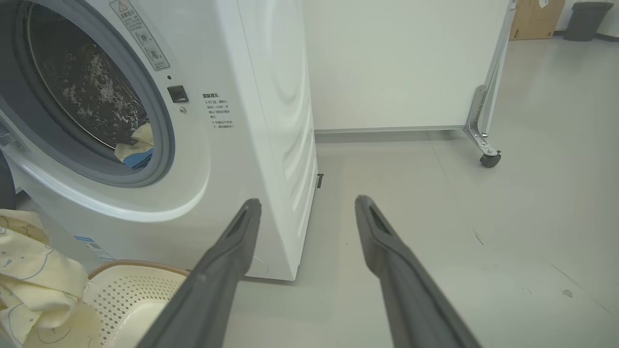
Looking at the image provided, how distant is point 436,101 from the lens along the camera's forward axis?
0.766m

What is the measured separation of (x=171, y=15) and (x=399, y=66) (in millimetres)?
658

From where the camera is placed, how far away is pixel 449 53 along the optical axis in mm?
671

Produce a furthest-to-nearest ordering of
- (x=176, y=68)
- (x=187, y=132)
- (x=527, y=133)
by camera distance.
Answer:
(x=527, y=133), (x=187, y=132), (x=176, y=68)

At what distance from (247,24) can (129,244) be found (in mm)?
565

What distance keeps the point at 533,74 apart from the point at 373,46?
1115 millimetres

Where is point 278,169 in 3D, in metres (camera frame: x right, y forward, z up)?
(-0.049, 0.404, 0.006)

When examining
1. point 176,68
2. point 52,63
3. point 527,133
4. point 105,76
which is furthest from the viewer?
point 527,133

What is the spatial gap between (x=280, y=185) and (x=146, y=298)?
1.463ft

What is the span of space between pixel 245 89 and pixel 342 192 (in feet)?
1.778

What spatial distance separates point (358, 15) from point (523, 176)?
68.9cm

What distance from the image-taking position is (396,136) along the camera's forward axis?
0.941 meters

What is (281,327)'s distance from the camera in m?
0.493

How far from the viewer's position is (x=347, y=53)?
2.322 ft

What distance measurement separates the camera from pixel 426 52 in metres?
0.678

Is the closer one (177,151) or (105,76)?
(177,151)

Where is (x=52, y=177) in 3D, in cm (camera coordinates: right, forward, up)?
(-52.2, 45.9, -0.8)

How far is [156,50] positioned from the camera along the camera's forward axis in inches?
10.66

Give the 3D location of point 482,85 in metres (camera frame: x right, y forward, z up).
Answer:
(0.551, 0.718, 0.276)

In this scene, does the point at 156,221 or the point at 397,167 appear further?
the point at 397,167

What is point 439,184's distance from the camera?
0.728 metres

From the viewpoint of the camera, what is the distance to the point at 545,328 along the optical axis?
0.412 meters

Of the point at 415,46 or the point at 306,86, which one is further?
the point at 415,46
